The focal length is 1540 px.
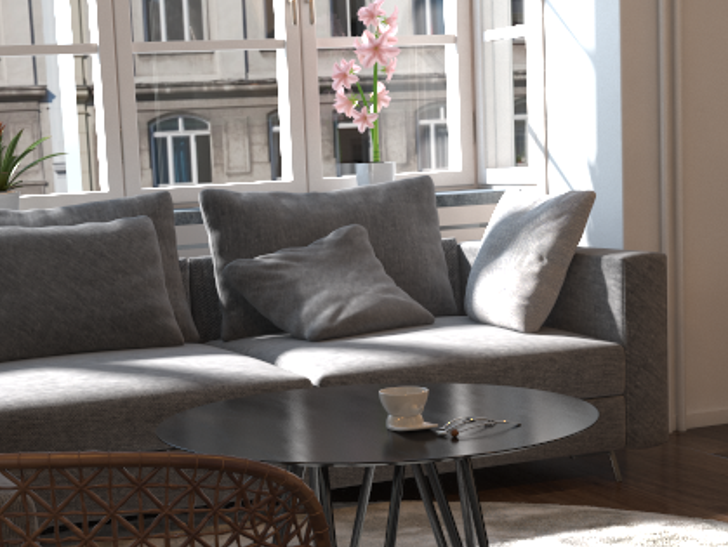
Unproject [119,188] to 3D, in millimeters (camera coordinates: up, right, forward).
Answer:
(294, -850, 5315)

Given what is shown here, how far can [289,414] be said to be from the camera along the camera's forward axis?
304cm

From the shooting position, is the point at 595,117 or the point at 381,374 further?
the point at 595,117

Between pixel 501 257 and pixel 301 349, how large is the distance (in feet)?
2.34

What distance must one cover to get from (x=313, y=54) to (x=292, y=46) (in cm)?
9

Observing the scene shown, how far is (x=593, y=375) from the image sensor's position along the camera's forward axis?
14.3 feet

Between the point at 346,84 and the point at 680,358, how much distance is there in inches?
59.1

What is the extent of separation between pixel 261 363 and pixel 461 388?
1.00 m

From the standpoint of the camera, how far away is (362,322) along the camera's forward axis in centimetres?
452

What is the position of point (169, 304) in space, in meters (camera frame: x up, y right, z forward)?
(-0.09, -0.58, 4.53)

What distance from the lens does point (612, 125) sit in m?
5.09

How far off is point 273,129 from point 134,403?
51.3 meters

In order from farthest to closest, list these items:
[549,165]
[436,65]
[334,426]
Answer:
[436,65], [549,165], [334,426]

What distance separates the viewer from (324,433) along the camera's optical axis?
282cm

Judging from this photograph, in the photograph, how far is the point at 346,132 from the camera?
54681mm

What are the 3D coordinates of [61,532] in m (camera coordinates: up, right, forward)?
(-0.69, -0.81, 4.04)

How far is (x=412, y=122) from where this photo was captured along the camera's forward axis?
54567mm

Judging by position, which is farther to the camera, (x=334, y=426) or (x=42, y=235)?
(x=42, y=235)

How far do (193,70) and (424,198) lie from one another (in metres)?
50.5

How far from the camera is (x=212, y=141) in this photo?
5485 cm

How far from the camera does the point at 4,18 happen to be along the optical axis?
56834 millimetres

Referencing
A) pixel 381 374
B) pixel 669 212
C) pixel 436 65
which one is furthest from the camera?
pixel 436 65

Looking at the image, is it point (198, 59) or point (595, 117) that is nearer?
point (595, 117)
